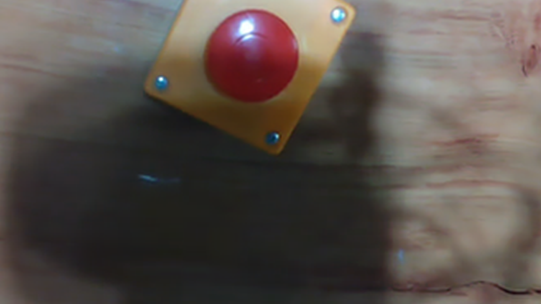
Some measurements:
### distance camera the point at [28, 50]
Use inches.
15.2

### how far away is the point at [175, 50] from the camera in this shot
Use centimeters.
33.3

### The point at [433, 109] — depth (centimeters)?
42.2

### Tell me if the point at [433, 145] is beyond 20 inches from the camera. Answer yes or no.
no

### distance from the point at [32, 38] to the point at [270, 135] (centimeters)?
14.0

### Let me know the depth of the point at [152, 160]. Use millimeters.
409

